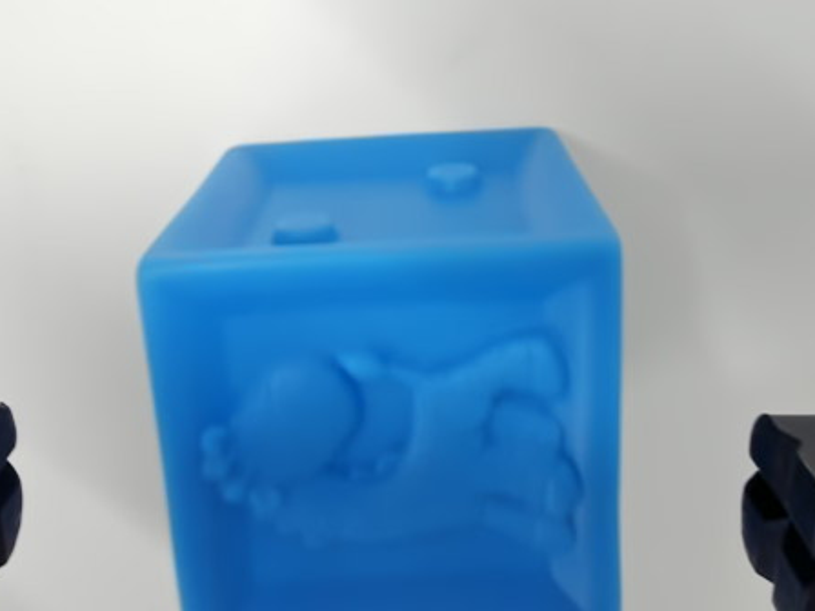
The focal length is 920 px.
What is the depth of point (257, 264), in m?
0.103
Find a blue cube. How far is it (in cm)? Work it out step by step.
Pixel: (384, 315)
Edge pixels: (151, 377), (619, 377)
Apparent size = 619 - 151 = 468 px
Actual size ≈ 5.4 cm
Depth = focal length · actual size / apparent size = 920 · 5.4 / 468 = 10.6 cm
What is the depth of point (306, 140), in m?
0.151
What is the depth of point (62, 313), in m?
0.160
